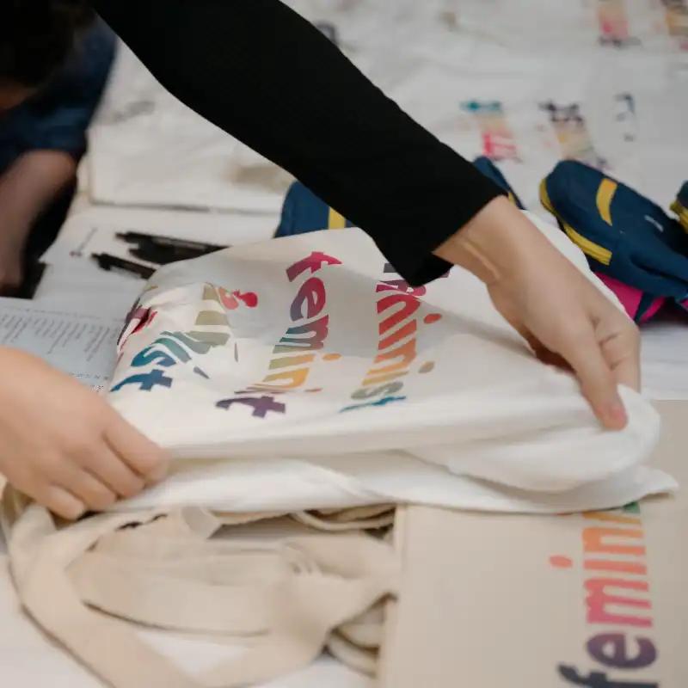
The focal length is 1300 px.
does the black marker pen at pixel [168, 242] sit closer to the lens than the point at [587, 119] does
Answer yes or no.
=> yes
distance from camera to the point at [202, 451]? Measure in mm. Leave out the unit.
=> 739
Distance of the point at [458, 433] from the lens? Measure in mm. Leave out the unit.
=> 742
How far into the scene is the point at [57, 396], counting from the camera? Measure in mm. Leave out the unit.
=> 722
